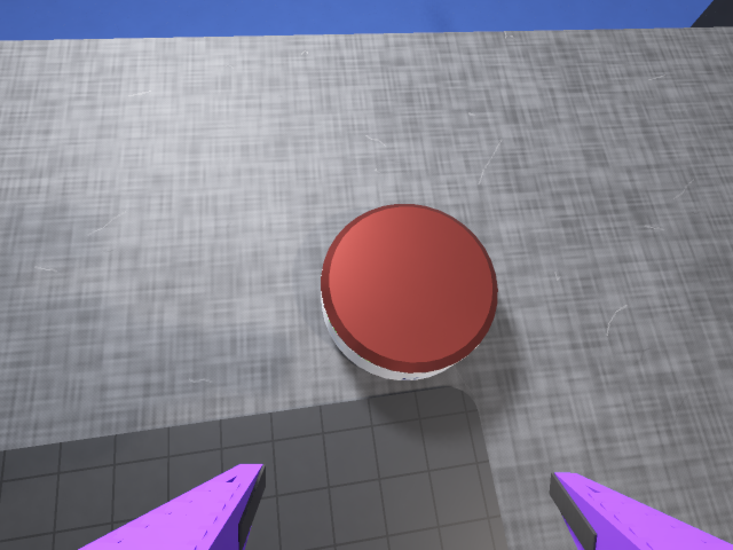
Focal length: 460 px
If you want to line up with point (274, 167), is it a left or a right move?
[1] left [2] right
[1] left
In the tool frame, what's the up-or-down component of the offset to the can at (407, 291) from the tool axis?
Up 18 mm
For alignment with point (184, 174), how should the TCP move sideways and vertically in the tool frame?
[1] right 114 mm, up 75 mm [2] left 114 mm, down 75 mm [3] left 114 mm, up 75 mm [4] right 114 mm, down 75 mm
[3] left 114 mm, up 75 mm
side-to-side offset of point (667, 256) from fingertips
[1] right 167 mm [2] left 167 mm
[1] right 167 mm
Along the gripper's forward direction, how far do the fingertips have left to the can at (407, 291)?
[1] 205 mm [2] 120 mm
[2] 120 mm
Find how much point (274, 167) is above or below the end effector axis, per the wrist camera.
[1] up 80 mm [2] down 80 mm
[1] up 80 mm
